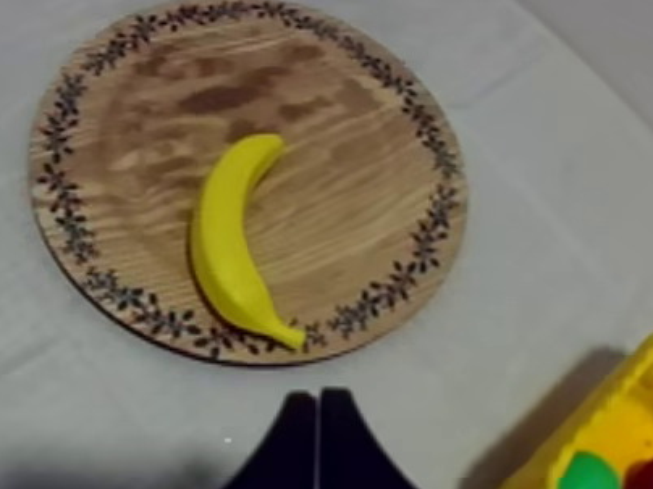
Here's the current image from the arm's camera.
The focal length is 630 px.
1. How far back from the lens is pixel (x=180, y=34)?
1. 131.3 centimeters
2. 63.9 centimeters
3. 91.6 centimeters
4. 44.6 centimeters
4. 44.6 centimeters
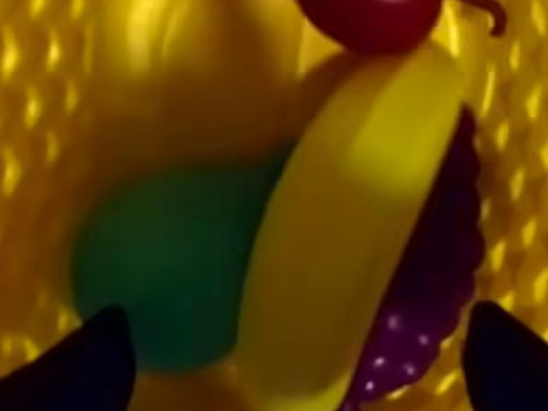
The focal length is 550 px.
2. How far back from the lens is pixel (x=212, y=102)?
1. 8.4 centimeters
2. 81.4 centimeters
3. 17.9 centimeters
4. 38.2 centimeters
3. 17.9 centimeters
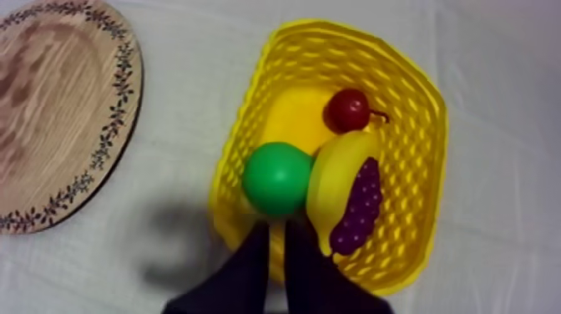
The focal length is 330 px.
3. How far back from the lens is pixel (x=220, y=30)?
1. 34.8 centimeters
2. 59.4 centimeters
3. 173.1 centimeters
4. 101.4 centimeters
1. 34.8 centimeters
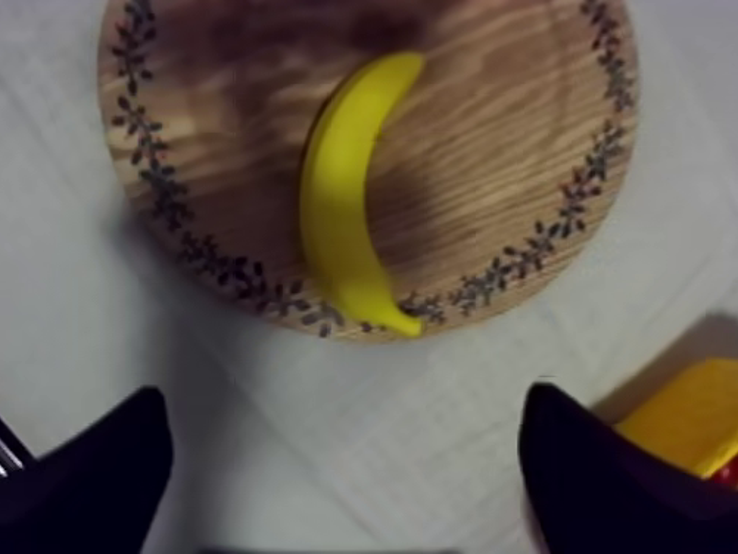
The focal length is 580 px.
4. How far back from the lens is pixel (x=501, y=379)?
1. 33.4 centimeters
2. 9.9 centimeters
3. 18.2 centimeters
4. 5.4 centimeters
1. 33.4 centimeters
